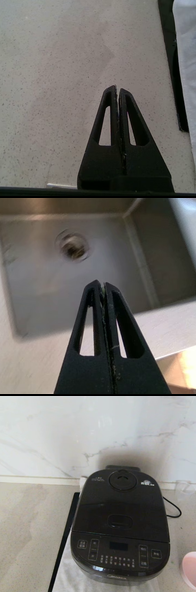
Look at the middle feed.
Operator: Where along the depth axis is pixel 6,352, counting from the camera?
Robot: Approximately 371 mm.
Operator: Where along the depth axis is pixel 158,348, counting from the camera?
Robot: Approximately 480 mm.
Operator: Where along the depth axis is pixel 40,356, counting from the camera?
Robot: Approximately 388 mm.
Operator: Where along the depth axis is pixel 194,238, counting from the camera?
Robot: Approximately 625 mm.
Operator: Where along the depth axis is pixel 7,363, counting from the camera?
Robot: Approximately 366 mm.
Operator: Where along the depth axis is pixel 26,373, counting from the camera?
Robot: Approximately 370 mm.
